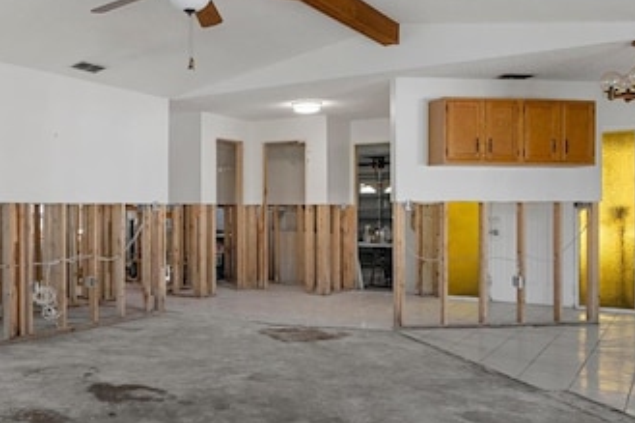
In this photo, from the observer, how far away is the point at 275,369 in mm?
5446

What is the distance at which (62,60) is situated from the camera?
258 inches

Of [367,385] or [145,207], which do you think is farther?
[145,207]

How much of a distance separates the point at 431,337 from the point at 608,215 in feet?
12.1

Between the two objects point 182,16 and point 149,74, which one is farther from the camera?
point 149,74

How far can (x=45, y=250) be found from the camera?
6881mm

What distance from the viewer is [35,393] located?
442 centimetres

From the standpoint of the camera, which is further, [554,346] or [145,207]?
[145,207]

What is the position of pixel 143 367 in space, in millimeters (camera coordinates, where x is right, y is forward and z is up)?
(-1493, 5305, -1345)

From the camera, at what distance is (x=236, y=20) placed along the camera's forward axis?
634 centimetres

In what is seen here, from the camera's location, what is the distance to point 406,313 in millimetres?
8548

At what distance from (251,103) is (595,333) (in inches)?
206

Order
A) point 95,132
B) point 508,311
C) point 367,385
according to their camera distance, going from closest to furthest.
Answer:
point 367,385 < point 95,132 < point 508,311

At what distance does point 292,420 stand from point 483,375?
6.87 feet

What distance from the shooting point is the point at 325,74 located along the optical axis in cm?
776

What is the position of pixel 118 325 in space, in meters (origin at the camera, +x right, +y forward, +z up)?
(-2.37, 7.31, -1.36)

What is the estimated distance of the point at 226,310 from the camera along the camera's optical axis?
865 centimetres

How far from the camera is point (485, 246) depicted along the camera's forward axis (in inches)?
310

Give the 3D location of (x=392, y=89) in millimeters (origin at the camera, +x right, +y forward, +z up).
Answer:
(819, 7757, 1404)

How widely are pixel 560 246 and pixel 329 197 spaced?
13.4 feet

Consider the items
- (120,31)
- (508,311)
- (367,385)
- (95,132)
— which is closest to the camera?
(367,385)

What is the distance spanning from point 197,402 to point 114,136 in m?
4.47

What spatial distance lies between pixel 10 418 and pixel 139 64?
451cm
